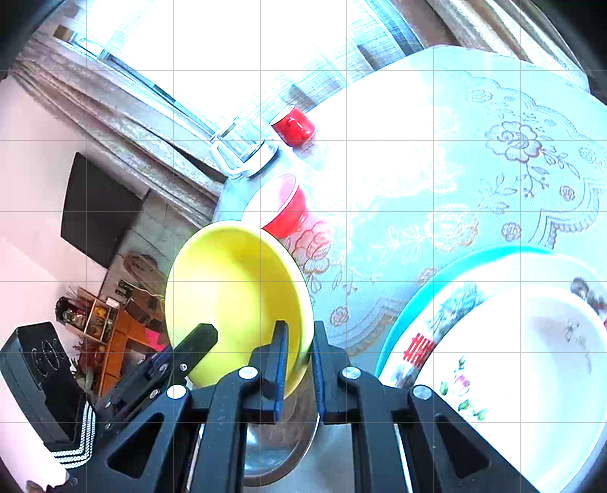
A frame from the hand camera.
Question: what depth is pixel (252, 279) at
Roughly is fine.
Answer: Roughly 6 inches.

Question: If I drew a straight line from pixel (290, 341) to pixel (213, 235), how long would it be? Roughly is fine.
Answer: Around 3 inches, point to point.

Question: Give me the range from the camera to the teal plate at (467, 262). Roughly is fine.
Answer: The camera is 6 inches from the teal plate at (467, 262).

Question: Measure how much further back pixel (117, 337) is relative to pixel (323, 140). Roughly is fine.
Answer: Just about 56 inches.

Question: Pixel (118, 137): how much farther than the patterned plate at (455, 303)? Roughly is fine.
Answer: Around 25 inches, I think.

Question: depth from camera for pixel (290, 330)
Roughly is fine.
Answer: Roughly 5 inches.

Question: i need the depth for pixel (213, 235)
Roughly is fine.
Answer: The depth is 6 inches.

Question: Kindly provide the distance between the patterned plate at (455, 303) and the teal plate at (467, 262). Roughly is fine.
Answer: My estimate is 2 inches.

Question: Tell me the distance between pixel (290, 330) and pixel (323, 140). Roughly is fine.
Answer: ~18 inches

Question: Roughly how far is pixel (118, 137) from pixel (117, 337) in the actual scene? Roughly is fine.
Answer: ~84 inches

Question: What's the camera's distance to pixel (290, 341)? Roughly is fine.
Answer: Its depth is about 5 inches.

